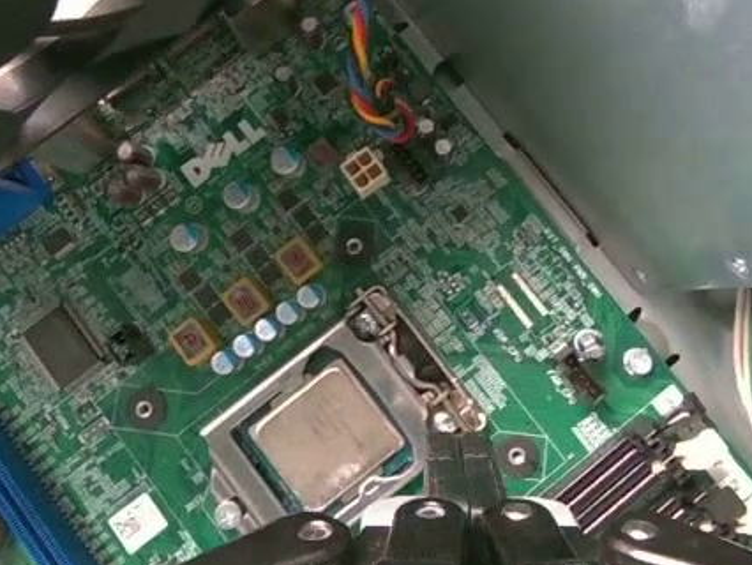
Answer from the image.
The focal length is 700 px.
- how far between the cpu at (325, 438) and the big grey box at (652, 36)
Measure in centimeters.
- 13.7 cm
- Jaw opening for the cpu? Measure in centimeters.
- 3.2 cm
- Distance of the green board from the lens? Measure in centimeters.
- 20.2 cm
- The motherboard or the big grey box, farther from camera?
- the motherboard
